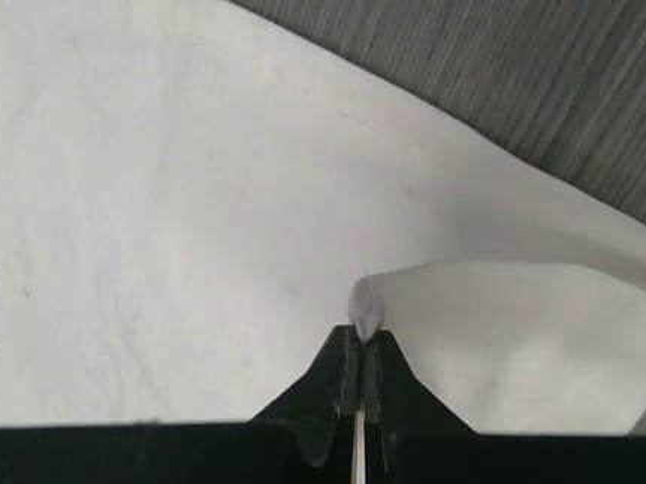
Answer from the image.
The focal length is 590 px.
Compared with the surface at (269,136), the surface at (237,368) is farther from the lens by 6 centimetres.
Compared with the surface at (281,309), the surface at (81,321) is farther from the lens by 10 centimetres.
Compared with the surface at (491,127), the surface at (257,298) is farther from the lens by 8 centimetres.
Seen from the camera, the surface at (549,389) lies at a depth of 20 centimetres.
The surface at (281,309) lies at a distance from the surface at (549,389) of about 12 centimetres.
